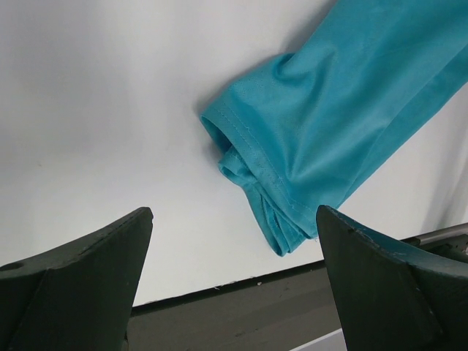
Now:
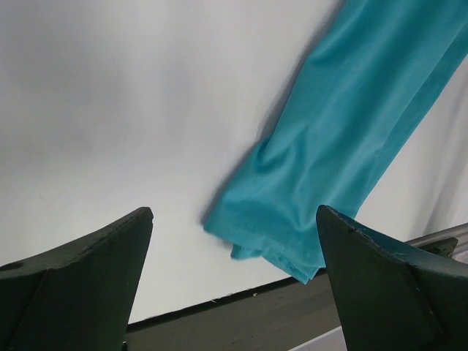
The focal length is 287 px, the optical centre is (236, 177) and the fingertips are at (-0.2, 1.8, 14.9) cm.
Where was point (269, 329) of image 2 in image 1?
[274, 323]
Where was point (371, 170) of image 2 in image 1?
[371, 147]
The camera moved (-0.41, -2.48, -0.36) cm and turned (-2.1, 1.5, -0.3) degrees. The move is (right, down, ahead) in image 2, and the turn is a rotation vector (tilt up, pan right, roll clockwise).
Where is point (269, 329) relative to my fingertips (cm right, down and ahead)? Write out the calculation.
Match in image 1: (274, 323)
Lens distortion: small
Without the rotation = (274, 323) rotated by (2.1, -1.5, 0.3) degrees = (265, 310)
Parallax in y = 310 − 329 = -19 px
Pixels from centre = 310 − 177 = 133 px
Depth = (focal length × move down − pixels from centre × move ahead) / parallax = (287 × (-2.48) − 133 × (-0.36)) / (-19) = (-711.76 − (-47.88)) / (-19) = -663.88 / (-19) = 34.9 cm
Right of the camera = (x − centre x) × depth / focal length = (269 − 236) × 34.9 / 287 = 4.0 cm
Down from the camera = (y − centre y) × depth / focal length = (329 − 177) × 34.9 / 287 = 18.5 cm
From the fingertips = (right, down, depth) − fingertips = (4.0, 18.5, 34.9) − (-0.2, 1.8, 14.9) = (4.2, 16.7, 20.0) cm
If I closed now, would that point be between the fingertips? no
